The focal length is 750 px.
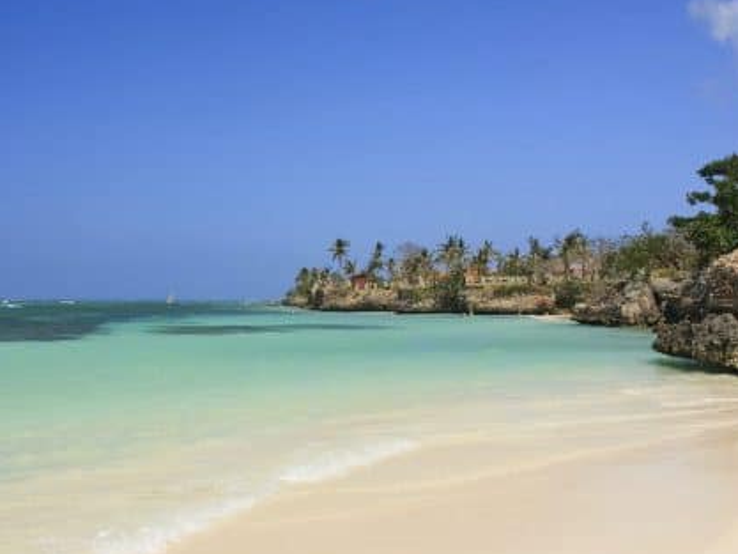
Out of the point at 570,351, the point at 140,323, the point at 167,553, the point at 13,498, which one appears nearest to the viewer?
the point at 167,553

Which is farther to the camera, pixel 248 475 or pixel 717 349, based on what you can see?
pixel 717 349

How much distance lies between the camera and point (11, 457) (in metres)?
7.94

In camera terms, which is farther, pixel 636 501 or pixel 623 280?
pixel 623 280

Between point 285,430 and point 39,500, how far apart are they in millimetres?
4060

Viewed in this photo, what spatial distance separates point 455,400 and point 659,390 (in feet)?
14.6

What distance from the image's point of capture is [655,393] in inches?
563

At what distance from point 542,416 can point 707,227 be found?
132ft

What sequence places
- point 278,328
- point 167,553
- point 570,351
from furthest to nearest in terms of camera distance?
point 278,328
point 570,351
point 167,553

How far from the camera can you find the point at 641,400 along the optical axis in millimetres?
13328

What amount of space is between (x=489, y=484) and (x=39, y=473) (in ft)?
14.4

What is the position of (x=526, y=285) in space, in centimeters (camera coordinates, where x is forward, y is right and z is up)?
(7769, 1594, -96)

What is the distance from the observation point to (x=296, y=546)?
5098mm

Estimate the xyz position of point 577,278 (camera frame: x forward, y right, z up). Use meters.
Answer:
(79.09, 21.42, -0.25)

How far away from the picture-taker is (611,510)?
19.9 feet

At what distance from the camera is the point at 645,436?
968 centimetres

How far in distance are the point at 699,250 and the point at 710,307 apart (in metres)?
29.8

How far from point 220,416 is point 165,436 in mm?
1665

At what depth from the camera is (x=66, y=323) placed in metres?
55.6

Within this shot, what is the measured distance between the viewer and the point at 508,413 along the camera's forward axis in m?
11.7

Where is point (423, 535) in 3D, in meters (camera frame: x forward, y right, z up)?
(5.38, 0.39, -1.87)

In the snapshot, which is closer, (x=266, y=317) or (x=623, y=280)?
(x=623, y=280)

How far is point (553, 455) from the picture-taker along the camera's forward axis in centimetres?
837
